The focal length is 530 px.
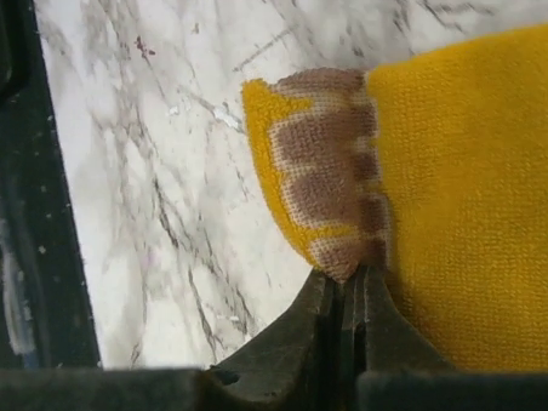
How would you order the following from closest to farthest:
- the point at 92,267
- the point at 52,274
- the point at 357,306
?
the point at 357,306 < the point at 92,267 < the point at 52,274

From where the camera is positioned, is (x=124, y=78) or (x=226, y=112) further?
(x=124, y=78)

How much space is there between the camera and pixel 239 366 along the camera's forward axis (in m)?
0.079

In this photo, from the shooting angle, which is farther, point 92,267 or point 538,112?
point 92,267

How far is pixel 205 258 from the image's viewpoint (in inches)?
8.36

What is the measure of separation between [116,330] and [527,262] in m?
0.194

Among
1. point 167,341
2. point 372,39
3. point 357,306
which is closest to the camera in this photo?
point 357,306

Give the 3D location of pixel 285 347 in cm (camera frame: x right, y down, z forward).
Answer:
(0.2, 2.3, 8.7)

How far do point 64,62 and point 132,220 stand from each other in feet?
0.298

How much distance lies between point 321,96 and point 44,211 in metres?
0.205

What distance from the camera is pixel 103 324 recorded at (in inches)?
10.30

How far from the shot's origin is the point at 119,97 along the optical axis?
246mm

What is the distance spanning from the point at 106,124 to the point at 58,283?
0.291ft

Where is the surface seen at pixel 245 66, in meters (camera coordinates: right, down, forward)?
(-0.009, -0.050, 0.194)

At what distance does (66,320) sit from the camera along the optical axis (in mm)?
283

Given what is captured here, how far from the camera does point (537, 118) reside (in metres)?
0.116

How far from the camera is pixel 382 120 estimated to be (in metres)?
0.142

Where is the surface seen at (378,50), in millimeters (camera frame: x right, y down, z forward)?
(32, -47, 156)

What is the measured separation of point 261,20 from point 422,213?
94 mm

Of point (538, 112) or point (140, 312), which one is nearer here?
point (538, 112)

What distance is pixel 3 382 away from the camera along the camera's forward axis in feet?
0.122

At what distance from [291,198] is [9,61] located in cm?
22.3

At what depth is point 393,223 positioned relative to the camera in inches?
5.64
